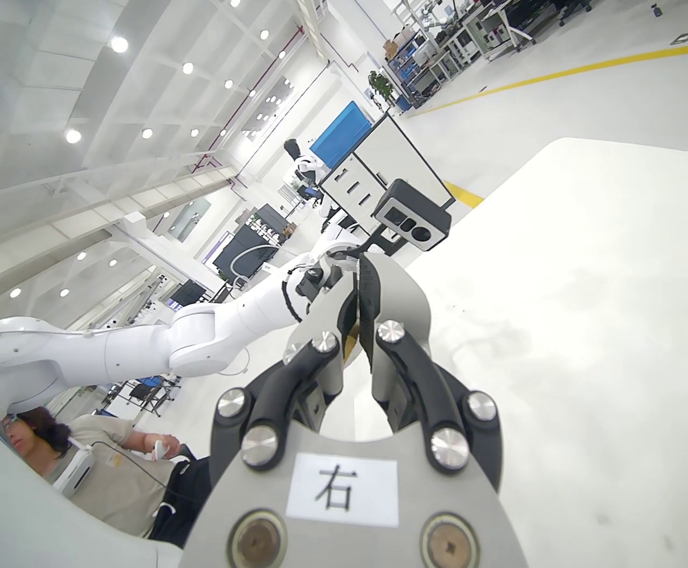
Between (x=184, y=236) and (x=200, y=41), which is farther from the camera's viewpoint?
(x=184, y=236)

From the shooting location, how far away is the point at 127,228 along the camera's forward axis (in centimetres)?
430.3

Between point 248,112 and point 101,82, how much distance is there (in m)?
3.618

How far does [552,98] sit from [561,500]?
2.875m

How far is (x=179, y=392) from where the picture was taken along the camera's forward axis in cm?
515.8

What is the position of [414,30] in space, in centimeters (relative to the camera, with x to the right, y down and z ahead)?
(134.7, -494.7, 492.2)

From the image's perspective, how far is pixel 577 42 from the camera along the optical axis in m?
2.240

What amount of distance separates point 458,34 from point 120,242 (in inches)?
287.50

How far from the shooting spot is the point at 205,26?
3.460m

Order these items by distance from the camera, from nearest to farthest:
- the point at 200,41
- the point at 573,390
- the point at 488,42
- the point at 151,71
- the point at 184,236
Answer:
the point at 573,390 < the point at 151,71 < the point at 200,41 < the point at 488,42 < the point at 184,236

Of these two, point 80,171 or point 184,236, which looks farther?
point 184,236

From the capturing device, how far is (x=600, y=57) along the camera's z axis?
1786 millimetres

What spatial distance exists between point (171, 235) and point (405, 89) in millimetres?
6356

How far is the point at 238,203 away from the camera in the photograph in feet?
20.006

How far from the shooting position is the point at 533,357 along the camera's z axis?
281 mm

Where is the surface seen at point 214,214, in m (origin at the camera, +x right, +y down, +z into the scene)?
(-3.222, -1.381, 5.988)

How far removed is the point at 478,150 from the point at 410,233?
9.183 ft

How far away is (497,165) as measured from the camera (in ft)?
6.672

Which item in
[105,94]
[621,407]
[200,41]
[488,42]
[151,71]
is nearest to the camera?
[621,407]

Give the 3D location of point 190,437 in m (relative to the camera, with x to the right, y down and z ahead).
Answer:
(-2.114, 2.199, 3.200)

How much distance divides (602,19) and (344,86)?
5.138 meters

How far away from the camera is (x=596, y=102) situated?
154.1 centimetres

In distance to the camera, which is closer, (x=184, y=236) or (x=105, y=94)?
(x=105, y=94)
